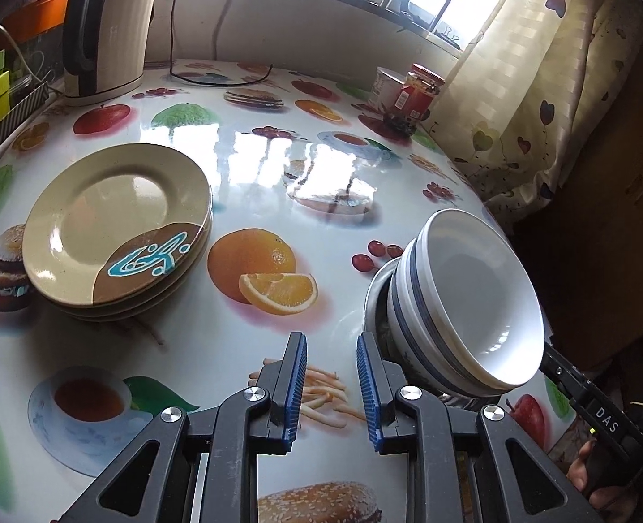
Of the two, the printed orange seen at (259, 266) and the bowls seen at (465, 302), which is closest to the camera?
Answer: The bowls.
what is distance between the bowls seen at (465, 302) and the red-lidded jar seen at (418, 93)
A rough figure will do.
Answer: 388 mm.
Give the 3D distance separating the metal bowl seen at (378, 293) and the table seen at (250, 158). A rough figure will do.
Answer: 191 mm.
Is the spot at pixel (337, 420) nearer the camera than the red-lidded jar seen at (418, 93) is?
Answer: Yes.
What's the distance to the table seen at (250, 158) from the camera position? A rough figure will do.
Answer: 262 mm.
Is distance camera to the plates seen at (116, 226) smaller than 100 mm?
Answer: No.
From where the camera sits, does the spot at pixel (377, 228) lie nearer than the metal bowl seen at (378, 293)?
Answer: No.
